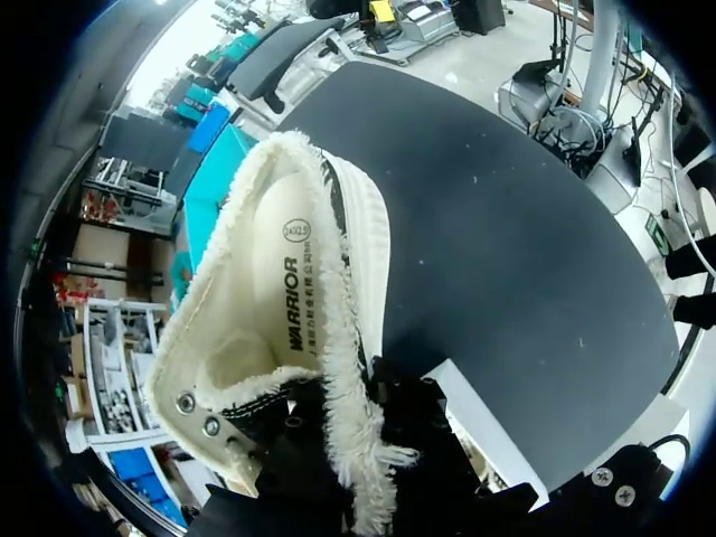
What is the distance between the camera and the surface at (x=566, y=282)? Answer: Roughly 263 millimeters.
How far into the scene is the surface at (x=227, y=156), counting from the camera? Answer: Approximately 586 millimeters.
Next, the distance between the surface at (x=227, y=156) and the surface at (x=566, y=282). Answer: ~894 millimeters
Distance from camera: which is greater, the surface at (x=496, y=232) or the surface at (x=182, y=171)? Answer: The surface at (x=182, y=171) is the more distant one.
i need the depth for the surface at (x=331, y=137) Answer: Somewhere near 506 millimeters.
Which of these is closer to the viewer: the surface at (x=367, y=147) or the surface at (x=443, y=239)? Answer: The surface at (x=443, y=239) is closer.
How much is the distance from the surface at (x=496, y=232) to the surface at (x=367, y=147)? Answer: They're about 314 millimeters apart.
